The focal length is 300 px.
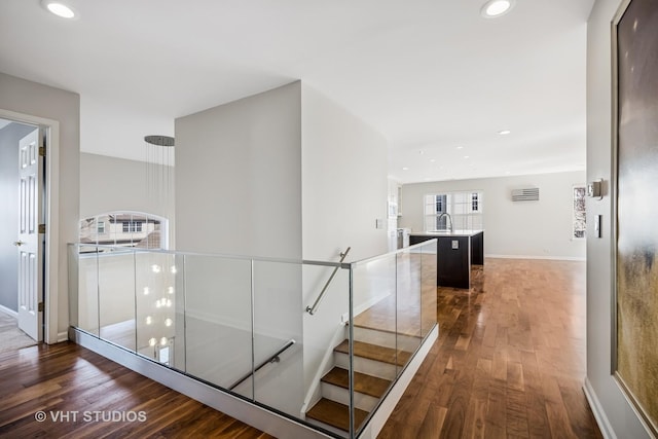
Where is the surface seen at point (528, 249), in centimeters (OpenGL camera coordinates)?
(631, -94, -946)

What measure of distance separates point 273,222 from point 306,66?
1.48 metres

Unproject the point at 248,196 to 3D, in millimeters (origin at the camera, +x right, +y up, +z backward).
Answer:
(-871, 244, -3238)

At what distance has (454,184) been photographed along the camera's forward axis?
34.6 ft

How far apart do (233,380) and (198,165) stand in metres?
2.48

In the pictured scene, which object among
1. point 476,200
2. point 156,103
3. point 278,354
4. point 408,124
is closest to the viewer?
point 278,354

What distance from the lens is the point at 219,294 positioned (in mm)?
3275

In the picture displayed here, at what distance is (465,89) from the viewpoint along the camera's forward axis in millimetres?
3088

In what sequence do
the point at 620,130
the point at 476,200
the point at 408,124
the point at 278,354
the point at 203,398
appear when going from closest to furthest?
the point at 620,130, the point at 203,398, the point at 278,354, the point at 408,124, the point at 476,200

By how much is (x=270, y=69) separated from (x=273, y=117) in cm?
48

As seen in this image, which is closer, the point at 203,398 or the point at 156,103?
the point at 203,398

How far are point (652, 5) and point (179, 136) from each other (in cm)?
427

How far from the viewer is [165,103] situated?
135 inches

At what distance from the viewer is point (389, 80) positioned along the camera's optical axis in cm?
287

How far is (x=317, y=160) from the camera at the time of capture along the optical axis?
306cm

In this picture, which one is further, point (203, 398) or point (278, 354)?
point (278, 354)

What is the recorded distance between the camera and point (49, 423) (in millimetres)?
1964

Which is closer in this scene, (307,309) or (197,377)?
(197,377)

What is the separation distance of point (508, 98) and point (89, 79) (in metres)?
4.31

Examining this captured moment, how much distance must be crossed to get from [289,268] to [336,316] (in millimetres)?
789

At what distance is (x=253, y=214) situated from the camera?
319 cm

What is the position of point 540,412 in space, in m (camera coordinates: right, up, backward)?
(1.45, -1.32, -2.05)

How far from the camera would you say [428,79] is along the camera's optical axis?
285 cm
